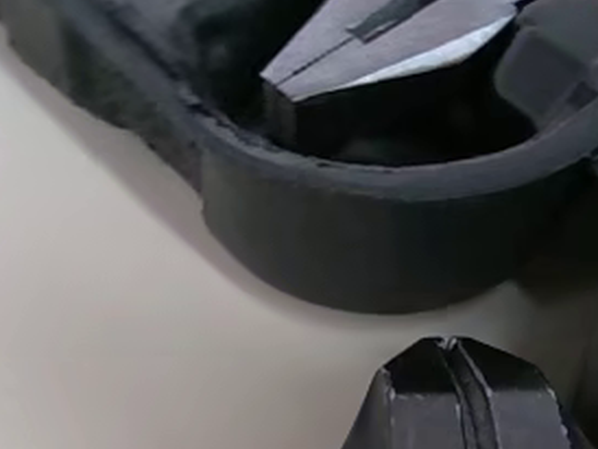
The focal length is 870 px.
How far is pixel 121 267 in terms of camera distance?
0.12 meters

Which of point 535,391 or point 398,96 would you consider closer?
point 535,391

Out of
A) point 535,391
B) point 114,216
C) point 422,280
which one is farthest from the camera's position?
point 114,216

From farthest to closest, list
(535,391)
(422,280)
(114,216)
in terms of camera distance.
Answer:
1. (114,216)
2. (422,280)
3. (535,391)

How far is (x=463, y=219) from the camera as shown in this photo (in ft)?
0.30

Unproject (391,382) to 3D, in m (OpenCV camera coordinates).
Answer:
(0.009, 0.015, 0.082)

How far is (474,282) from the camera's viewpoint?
0.10 m

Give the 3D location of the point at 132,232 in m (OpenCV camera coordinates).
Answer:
(-0.023, 0.001, 0.122)

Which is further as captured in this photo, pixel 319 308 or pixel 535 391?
pixel 319 308

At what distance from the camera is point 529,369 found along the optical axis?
3.39 inches

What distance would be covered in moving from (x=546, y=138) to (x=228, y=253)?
0.05 m

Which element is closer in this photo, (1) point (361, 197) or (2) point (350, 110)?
(1) point (361, 197)

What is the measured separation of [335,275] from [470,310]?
0.079 ft

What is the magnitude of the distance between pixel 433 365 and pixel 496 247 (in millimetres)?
18

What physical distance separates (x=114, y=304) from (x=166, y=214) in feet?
0.05

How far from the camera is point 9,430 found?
4.05 inches

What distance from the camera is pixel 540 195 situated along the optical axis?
0.308 ft

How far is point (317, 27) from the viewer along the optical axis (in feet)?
0.37

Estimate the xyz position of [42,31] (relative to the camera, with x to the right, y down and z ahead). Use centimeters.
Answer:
(-3.3, -2.5, 12.0)

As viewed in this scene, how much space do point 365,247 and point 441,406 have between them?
0.03 meters

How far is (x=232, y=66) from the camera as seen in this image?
4.50 inches

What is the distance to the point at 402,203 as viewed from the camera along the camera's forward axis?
8.9 cm

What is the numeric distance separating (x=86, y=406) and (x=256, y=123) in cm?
4.1
